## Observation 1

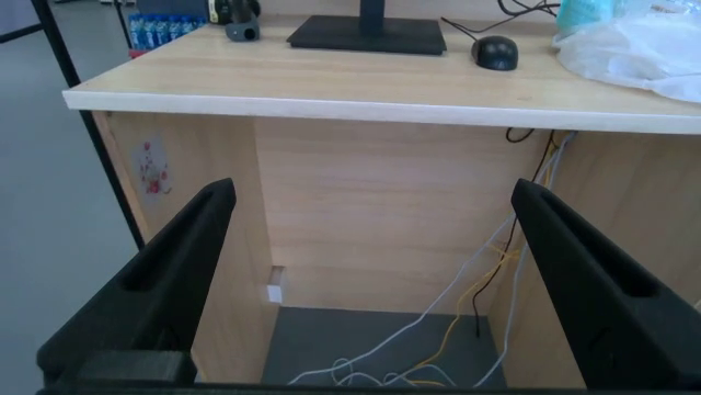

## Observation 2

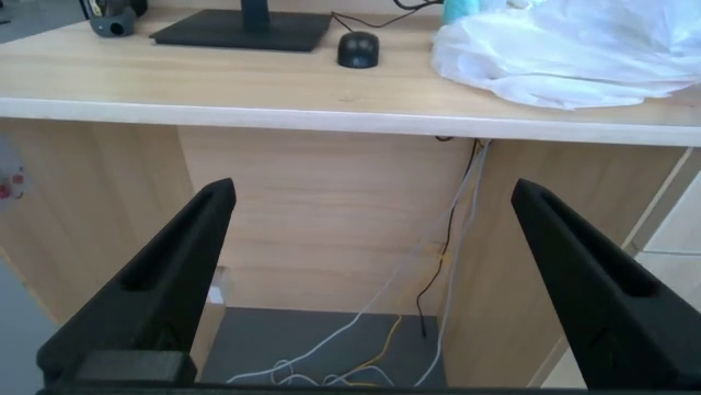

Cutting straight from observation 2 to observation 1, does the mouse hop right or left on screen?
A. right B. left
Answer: A
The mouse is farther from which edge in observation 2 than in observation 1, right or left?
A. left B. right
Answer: B
